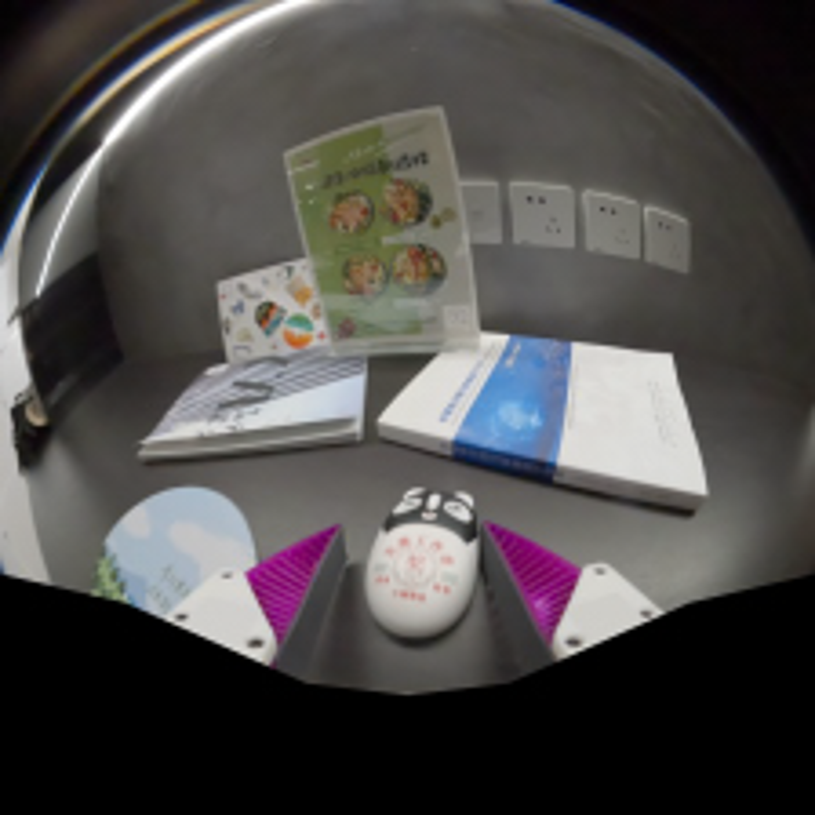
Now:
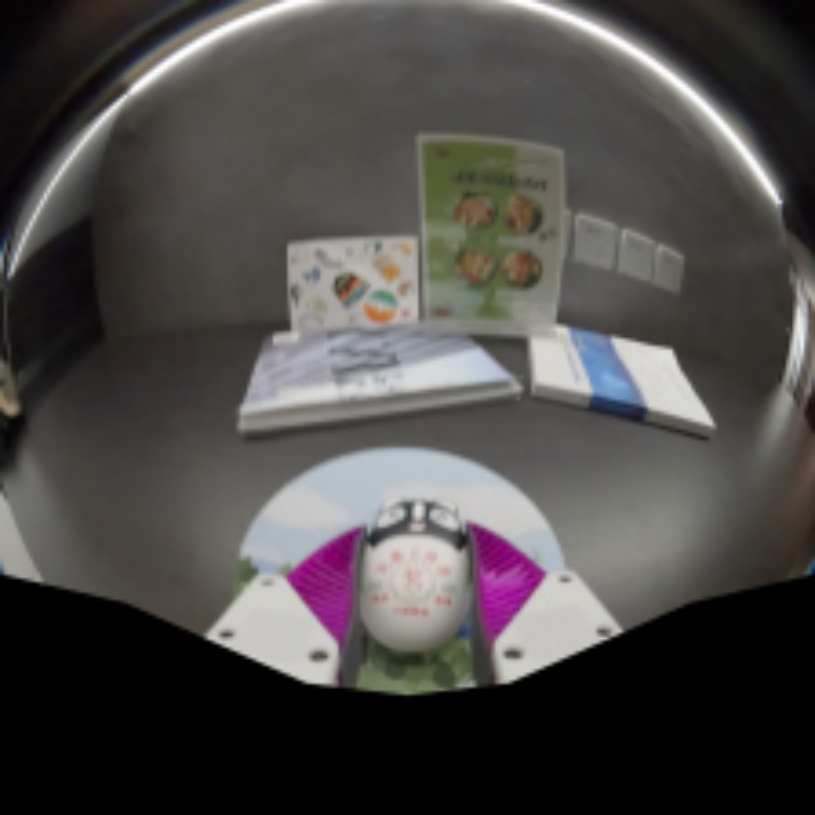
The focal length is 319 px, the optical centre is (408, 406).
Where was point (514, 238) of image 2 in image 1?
[401, 233]
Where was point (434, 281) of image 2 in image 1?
[328, 301]
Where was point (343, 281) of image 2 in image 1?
[262, 311]
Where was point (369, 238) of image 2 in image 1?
[280, 264]
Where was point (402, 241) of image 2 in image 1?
[311, 261]
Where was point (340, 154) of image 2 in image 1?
[250, 186]
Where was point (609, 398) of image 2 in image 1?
[484, 445]
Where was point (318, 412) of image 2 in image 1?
[179, 446]
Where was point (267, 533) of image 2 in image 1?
[119, 531]
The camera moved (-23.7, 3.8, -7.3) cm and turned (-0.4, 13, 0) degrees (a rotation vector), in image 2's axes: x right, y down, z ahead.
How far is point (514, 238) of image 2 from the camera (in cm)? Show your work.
Same point in image 1: (401, 233)
Lens distortion: too large to triangulate
Depth by eye ≈ 39.5 cm
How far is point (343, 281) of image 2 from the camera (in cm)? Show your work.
Same point in image 1: (262, 311)
Lens distortion: too large to triangulate
Depth by eye ≈ 47.9 cm
